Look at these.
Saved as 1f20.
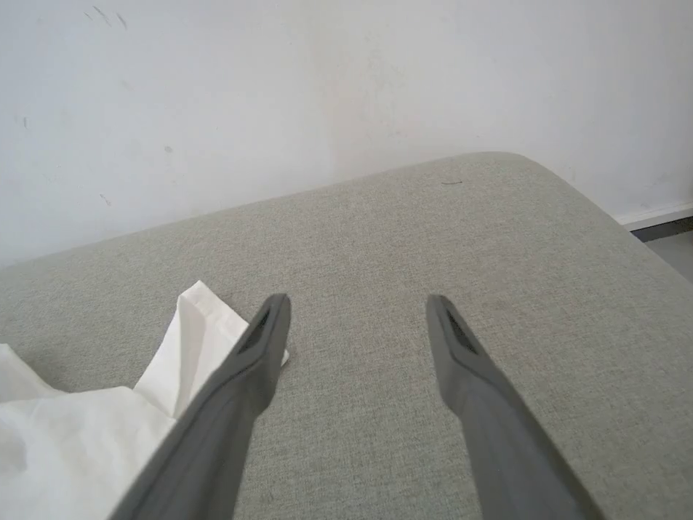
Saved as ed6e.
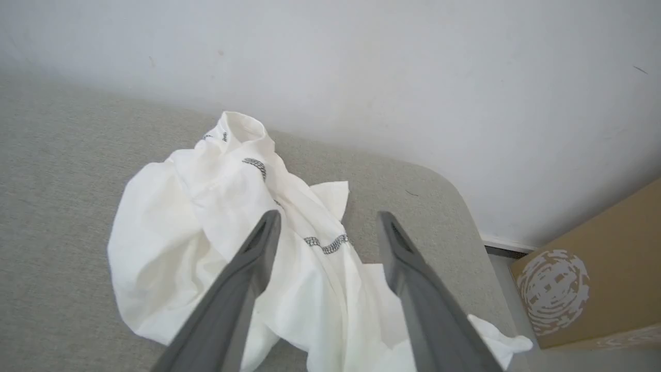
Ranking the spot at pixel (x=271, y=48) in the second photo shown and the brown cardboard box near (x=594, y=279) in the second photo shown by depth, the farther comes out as the brown cardboard box near (x=594, y=279) in the second photo shown.
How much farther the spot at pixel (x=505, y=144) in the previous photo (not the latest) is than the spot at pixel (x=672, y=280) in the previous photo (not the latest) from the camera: 294 mm.
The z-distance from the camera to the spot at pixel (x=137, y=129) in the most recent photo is 311 mm.
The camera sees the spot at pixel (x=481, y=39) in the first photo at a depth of 439 mm.
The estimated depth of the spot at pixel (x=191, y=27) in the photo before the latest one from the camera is 402 mm.
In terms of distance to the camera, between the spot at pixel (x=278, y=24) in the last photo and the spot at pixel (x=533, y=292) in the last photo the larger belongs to the spot at pixel (x=533, y=292) in the last photo.
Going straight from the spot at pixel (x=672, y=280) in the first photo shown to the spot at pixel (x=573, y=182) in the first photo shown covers 416 mm.
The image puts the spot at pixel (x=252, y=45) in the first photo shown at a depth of 420 mm.
